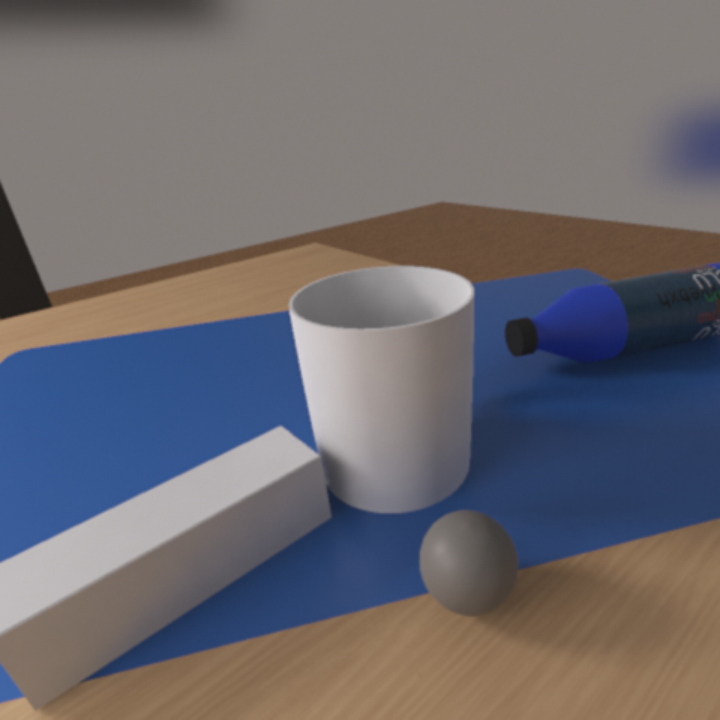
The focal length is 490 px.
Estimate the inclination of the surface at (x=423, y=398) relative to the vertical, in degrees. 1 degree
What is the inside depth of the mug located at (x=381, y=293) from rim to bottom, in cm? 10.9 cm
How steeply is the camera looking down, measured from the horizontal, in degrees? 27 degrees
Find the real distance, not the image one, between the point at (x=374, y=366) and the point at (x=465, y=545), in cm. 8.7 cm
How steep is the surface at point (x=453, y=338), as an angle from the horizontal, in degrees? 90 degrees
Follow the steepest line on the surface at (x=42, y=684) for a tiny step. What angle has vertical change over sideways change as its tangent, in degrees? 90 degrees
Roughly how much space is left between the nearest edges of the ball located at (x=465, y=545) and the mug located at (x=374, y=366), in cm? 3.6 cm
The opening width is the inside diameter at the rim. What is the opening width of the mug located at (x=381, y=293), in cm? 9.5 cm
